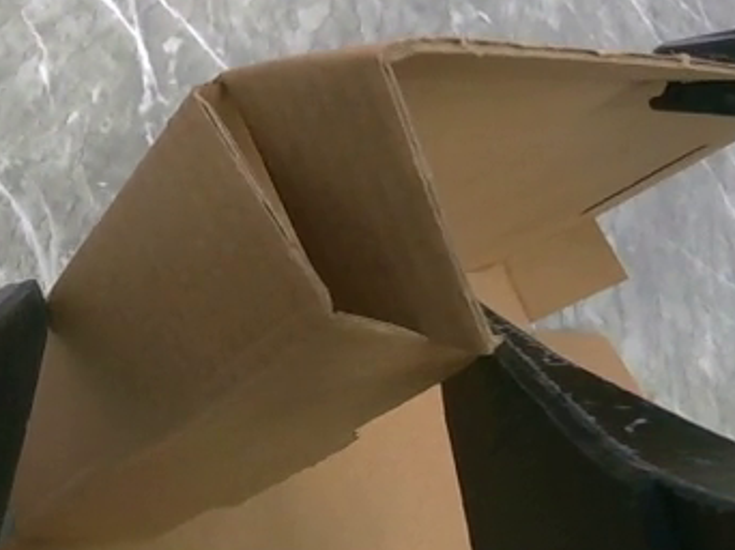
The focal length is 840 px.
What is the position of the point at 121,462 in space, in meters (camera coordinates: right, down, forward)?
(-0.042, 0.032, 0.142)

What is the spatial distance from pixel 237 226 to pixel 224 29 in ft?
0.691

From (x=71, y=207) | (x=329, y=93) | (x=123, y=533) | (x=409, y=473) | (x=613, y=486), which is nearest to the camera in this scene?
(x=613, y=486)

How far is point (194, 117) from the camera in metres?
0.108

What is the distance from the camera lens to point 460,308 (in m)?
0.107

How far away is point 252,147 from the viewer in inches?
4.31

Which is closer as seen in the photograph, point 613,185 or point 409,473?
point 613,185

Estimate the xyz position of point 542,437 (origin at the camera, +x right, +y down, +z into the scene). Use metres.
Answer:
(0.019, 0.018, 0.096)

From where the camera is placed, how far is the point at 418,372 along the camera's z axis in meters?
0.124

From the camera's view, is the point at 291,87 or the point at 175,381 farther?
the point at 175,381

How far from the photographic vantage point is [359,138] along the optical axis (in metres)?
0.100

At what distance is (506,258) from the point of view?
0.298 m

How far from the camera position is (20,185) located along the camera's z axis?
0.226 meters

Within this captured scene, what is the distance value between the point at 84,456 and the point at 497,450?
3.04 inches

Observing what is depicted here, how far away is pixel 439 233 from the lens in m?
0.101

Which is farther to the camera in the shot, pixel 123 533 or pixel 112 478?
pixel 123 533

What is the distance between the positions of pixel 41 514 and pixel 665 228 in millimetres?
319

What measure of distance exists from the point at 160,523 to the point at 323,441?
6.2cm

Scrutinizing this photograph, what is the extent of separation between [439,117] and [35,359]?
3.11 inches

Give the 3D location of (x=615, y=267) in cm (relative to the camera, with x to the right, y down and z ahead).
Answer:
(8.5, -0.3, 30.2)

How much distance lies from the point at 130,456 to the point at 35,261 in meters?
0.101

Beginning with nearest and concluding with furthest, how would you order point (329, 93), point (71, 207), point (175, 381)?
point (329, 93) → point (175, 381) → point (71, 207)

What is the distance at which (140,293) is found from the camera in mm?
127
